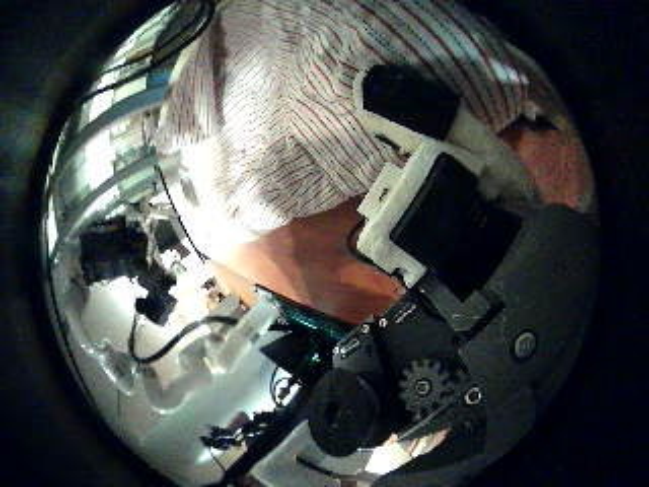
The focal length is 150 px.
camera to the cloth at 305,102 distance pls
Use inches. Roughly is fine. 3in
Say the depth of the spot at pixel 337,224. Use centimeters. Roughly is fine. 14cm
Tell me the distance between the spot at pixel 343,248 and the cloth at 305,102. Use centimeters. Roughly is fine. 13cm
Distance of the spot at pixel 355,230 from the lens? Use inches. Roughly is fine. 5in
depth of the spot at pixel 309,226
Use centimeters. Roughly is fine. 16cm
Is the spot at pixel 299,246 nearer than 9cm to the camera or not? No
